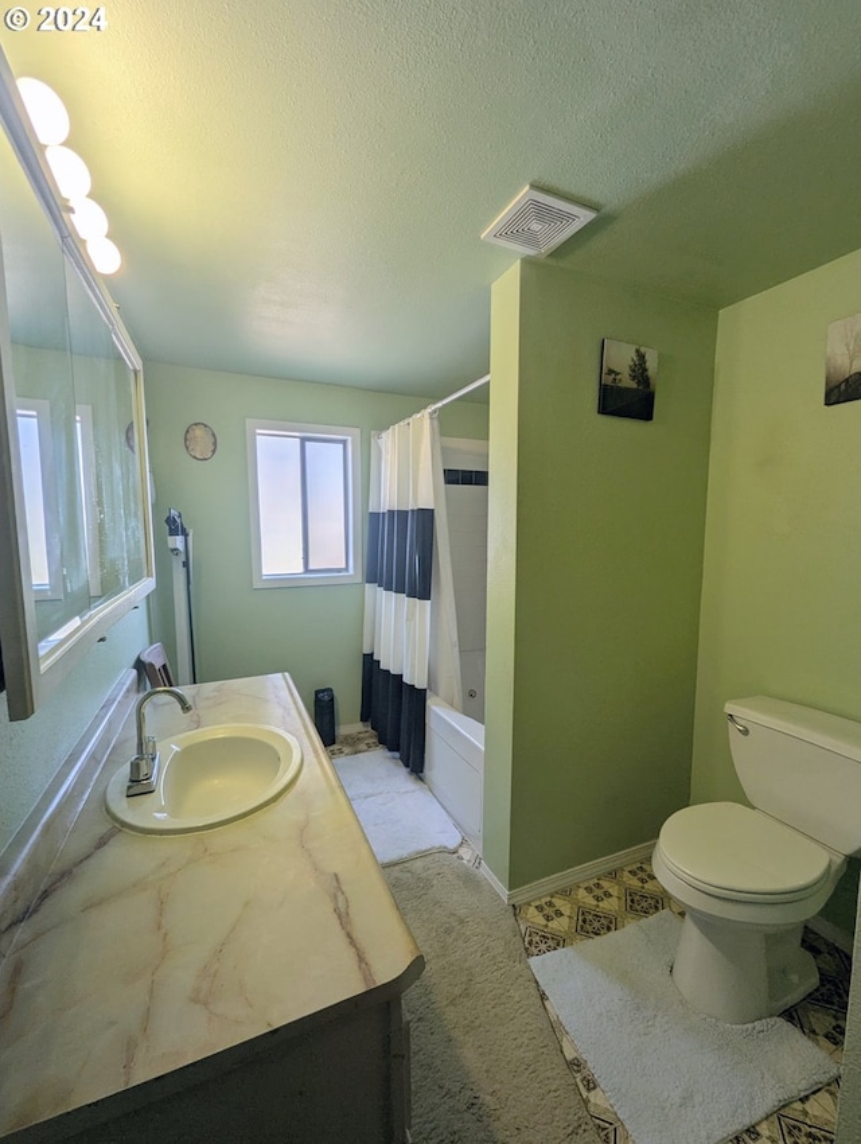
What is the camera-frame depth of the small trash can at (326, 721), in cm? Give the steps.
Edges: (324, 687), (326, 747)
Physical size across the line of sight ≈ 39.2 cm
Apparent size = √((326 - 324)² + (747 - 687)²) = 60 px
Focal length ≈ 440 px
Depth = focal length · physical size / apparent size = 440 · 39.2 / 60 = 287.5 cm
